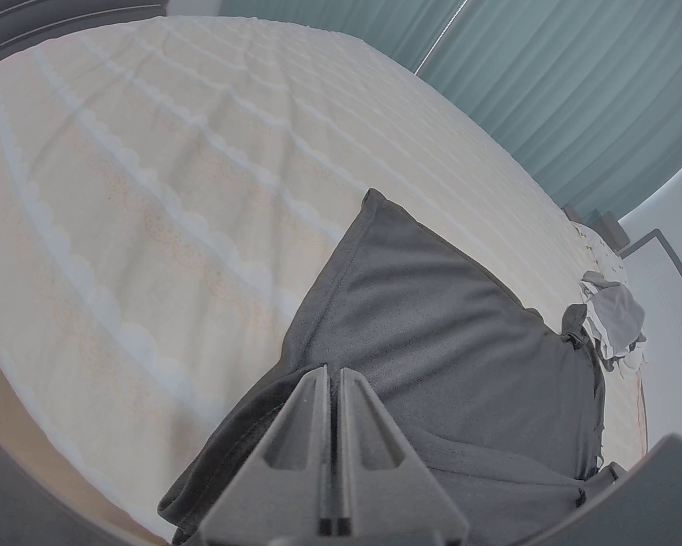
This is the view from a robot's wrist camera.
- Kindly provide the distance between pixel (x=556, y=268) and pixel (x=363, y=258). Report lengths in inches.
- 22.2in.
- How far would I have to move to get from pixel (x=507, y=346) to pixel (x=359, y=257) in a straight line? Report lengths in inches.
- 7.6in.
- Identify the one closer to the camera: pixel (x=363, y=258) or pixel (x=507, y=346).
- Pixel (x=363, y=258).
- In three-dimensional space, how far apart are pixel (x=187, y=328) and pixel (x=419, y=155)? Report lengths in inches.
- 15.6in.
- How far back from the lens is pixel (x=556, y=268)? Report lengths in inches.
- 18.5in.
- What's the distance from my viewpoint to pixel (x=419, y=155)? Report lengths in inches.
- 14.4in.
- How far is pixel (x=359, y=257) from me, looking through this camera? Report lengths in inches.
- 7.7in.
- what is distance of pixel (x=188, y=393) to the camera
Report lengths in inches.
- 4.2in.
